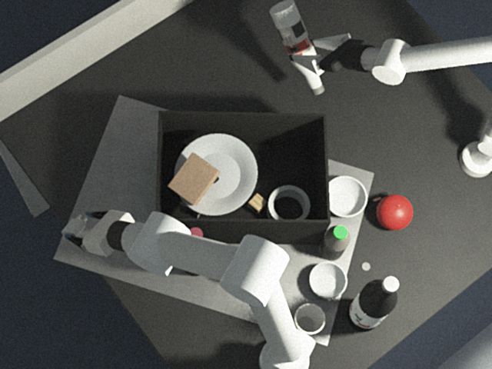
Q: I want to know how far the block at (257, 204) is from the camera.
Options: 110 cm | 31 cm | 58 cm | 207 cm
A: 207 cm
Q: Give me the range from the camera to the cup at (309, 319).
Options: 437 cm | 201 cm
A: 201 cm
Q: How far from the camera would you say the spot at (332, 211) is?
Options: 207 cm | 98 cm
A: 207 cm
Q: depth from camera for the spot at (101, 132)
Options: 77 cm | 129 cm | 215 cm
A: 215 cm
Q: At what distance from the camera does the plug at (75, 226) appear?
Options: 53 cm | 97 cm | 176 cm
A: 176 cm
